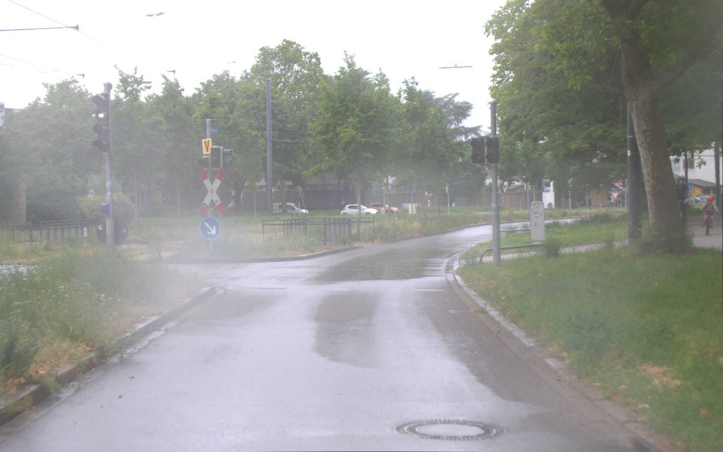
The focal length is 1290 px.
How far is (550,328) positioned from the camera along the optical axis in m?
14.9

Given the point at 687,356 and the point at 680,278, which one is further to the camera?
the point at 680,278

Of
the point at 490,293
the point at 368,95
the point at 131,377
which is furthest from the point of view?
the point at 368,95

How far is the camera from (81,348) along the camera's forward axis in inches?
472

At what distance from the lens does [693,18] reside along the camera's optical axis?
74.7 ft

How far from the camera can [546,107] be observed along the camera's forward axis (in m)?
59.1

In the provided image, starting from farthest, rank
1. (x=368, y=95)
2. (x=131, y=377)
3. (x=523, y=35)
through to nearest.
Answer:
(x=523, y=35), (x=368, y=95), (x=131, y=377)

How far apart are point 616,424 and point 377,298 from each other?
12294 millimetres

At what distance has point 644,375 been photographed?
35.9 feet

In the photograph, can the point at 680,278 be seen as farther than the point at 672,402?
Yes

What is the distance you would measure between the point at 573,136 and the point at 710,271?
34.8m

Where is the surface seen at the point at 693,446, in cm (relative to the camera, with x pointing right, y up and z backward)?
(207, -139, -800)

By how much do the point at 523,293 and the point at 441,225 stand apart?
40371mm

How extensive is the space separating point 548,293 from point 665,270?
3.15m

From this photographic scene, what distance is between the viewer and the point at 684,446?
26.7 ft

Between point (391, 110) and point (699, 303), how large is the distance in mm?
38266

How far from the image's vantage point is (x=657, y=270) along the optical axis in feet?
72.8

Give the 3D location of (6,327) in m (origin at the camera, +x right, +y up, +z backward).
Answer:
(-3.31, -0.99, -12.08)

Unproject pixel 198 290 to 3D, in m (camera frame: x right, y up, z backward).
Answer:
(-2.54, -1.09, -20.38)

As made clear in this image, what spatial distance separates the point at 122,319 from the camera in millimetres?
14860

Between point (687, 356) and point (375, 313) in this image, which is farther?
point (375, 313)

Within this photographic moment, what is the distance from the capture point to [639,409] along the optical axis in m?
9.51

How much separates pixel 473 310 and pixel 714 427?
35.7 feet
